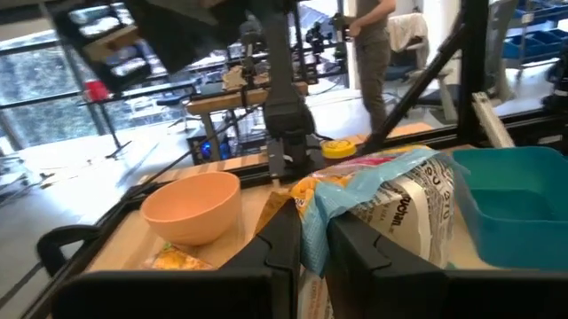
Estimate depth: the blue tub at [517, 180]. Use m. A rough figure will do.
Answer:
0.42 m
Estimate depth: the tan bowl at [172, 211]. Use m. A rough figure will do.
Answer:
0.48 m
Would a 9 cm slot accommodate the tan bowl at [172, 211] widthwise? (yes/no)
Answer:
no
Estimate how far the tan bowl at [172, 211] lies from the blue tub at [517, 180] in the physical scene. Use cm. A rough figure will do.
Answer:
54 cm
